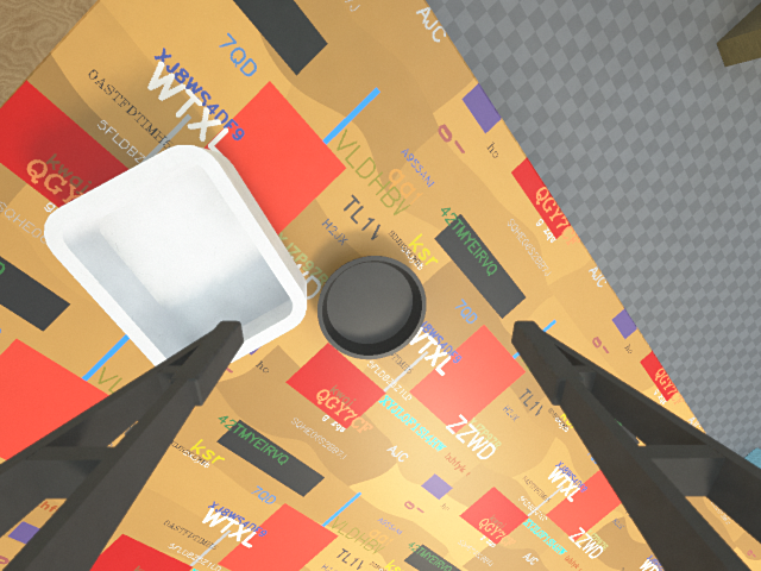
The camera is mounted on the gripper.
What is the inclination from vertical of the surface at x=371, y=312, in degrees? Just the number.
90

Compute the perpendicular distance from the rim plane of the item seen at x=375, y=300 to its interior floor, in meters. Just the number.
0.01

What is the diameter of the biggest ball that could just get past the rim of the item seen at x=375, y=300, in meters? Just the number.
0.07

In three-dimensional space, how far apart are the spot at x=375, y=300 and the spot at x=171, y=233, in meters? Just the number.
0.14

